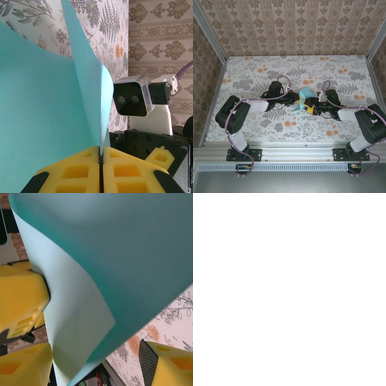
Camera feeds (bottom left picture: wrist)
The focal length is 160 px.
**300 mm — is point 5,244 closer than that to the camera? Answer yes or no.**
yes

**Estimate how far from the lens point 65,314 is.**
about 79 mm

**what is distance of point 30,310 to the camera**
about 84 mm

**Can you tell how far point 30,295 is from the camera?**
about 83 mm

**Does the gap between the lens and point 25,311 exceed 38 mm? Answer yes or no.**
yes

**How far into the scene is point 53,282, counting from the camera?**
about 79 mm

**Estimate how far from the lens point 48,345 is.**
about 87 mm

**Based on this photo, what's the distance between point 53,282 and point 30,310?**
about 21 mm

